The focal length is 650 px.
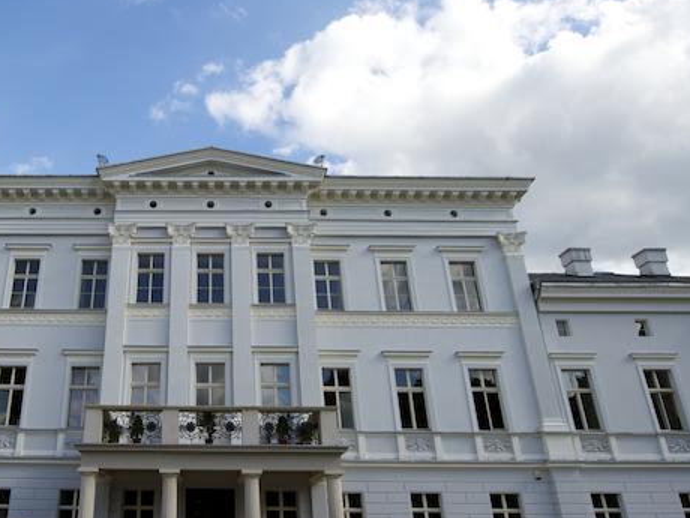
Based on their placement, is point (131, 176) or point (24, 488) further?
point (131, 176)

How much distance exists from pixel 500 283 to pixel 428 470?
6.67 m

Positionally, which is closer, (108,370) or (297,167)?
(108,370)

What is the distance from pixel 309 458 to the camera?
1724 centimetres

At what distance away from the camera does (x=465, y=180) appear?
23.7 meters

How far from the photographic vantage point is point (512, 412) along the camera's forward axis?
2147 centimetres

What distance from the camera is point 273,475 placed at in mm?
17795

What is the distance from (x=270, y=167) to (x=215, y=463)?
32.9ft

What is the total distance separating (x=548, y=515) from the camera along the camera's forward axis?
808 inches

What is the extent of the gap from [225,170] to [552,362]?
12.0 meters

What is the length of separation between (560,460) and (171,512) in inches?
446

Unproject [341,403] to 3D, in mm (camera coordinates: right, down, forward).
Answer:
(-333, 4329, 20534)

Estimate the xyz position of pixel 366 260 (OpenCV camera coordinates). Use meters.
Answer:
(0.49, 0.00, 22.51)

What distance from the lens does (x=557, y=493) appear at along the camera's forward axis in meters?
20.7

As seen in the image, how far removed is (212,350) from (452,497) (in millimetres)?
8004

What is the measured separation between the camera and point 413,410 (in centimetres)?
2095

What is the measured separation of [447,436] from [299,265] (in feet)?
22.0

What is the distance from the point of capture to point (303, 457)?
56.4ft

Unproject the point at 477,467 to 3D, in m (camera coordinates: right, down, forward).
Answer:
(3.51, 5.95, 20.47)

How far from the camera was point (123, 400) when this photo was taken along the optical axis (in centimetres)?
1882

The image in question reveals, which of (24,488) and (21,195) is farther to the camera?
(21,195)
